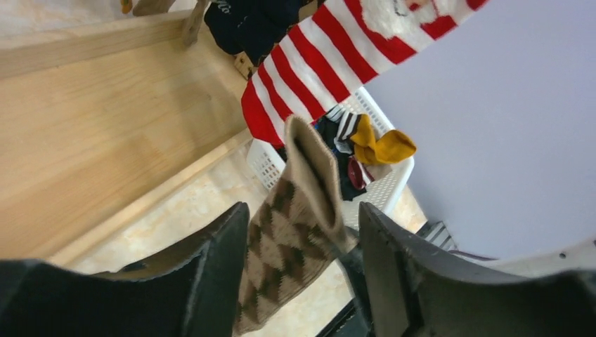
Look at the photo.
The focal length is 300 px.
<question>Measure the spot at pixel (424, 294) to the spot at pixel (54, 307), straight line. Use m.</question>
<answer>0.075 m</answer>
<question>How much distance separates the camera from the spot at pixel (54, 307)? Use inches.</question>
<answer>1.7 in</answer>
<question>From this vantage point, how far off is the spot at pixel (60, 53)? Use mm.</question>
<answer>373 mm</answer>
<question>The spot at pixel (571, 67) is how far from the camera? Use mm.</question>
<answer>602 mm</answer>
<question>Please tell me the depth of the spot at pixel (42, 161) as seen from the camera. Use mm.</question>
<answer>335 mm</answer>
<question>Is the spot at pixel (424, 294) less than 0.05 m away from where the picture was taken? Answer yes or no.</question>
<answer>No</answer>
